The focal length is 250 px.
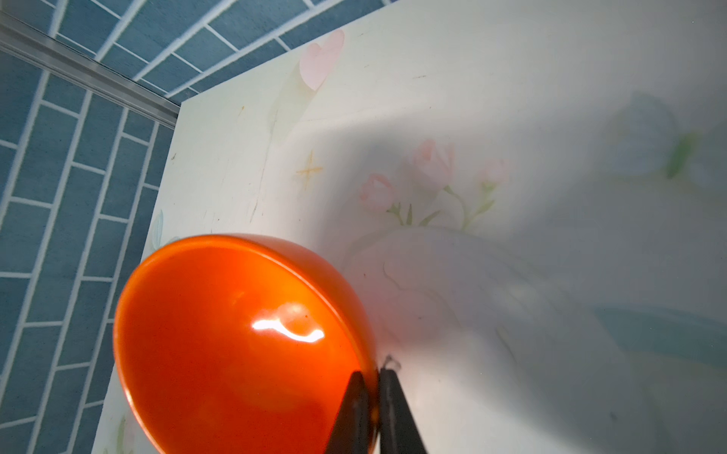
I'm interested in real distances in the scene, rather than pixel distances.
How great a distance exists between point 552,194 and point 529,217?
0.040 feet

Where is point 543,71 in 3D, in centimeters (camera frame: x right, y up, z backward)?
(8.2, 7.1, -11.9)

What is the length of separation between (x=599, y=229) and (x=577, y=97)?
54 mm

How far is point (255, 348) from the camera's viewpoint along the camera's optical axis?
0.122 m

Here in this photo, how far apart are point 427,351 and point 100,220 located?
0.512 metres

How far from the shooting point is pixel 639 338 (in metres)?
0.087

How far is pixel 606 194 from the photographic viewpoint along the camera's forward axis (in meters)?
0.098

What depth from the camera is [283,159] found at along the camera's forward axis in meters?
0.221

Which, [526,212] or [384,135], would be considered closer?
[526,212]

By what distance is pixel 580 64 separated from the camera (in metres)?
0.111

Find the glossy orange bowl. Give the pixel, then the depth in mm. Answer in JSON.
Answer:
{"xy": [236, 345], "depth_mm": 121}

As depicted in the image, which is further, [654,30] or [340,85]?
[340,85]

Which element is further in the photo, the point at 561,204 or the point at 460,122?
the point at 460,122

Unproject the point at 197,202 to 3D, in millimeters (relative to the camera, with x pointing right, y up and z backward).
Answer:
(-200, 35, -303)

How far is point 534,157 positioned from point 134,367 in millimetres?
186

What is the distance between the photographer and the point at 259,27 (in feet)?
0.815

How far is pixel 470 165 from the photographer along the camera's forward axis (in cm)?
12.9

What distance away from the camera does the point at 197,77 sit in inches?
13.55
